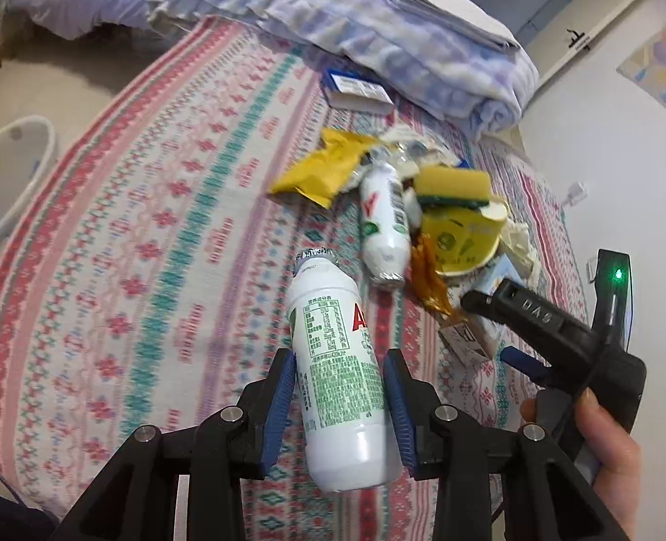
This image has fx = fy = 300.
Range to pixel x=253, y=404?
3.2 in
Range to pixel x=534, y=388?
11.1 in
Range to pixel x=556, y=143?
48.3 in
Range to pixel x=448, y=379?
9.5 in
